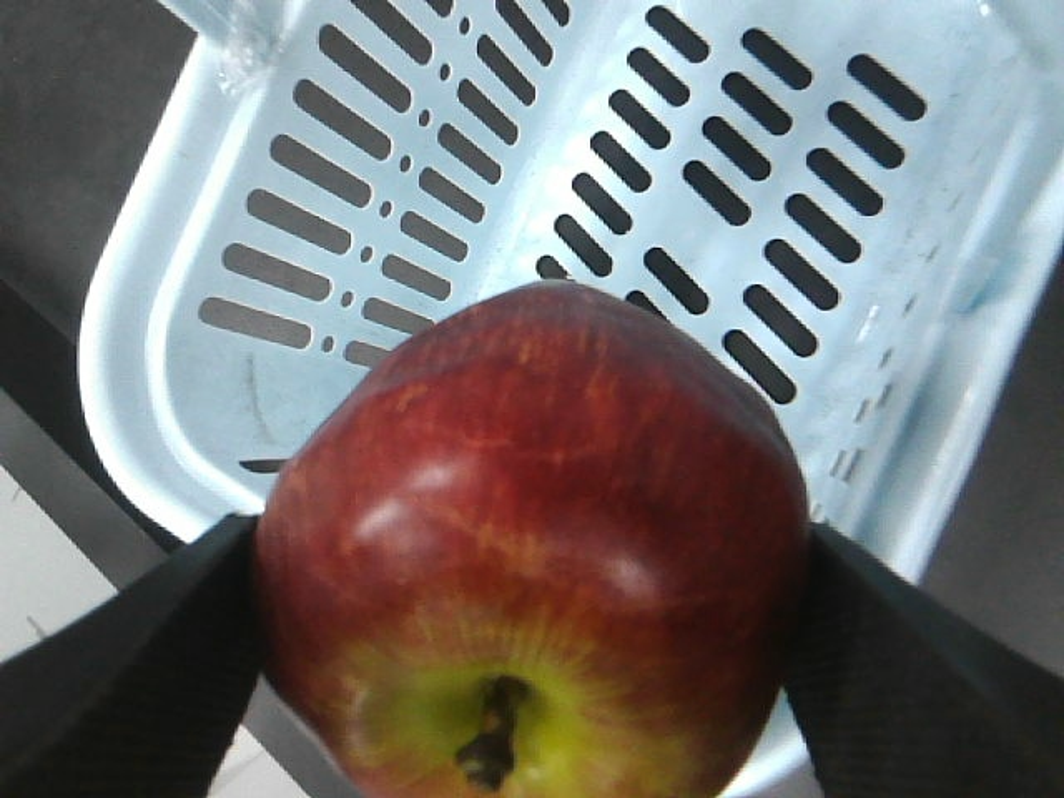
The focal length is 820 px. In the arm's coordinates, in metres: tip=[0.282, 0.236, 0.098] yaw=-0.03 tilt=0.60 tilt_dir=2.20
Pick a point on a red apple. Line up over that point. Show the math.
Red apple: pixel (532, 532)
Where the gripper would land: (537, 586)
Offset right in the image: about 0.010 m
Offset up in the image: about 0.010 m
Image right, in the arm's axes = (cos(yaw), sin(yaw)) = (cos(-0.03), sin(-0.03)) = (1.000, -0.030)
Image up, in the arm's axes = (-sin(yaw), cos(yaw)) = (0.030, 1.000)
Move = offset right * image right + offset up * image up = 0.010 * (1.000, -0.030) + 0.010 * (0.030, 1.000) = (0.010, 0.010) m
Target = tip + move = (0.282, 0.236) + (0.010, 0.010) = (0.292, 0.246) m
Length of the move = sqrt(0.010^2 + 0.010^2) = 0.014 m
Lined up already (within 0.02 m)? 0.014 < 0.02, so yes
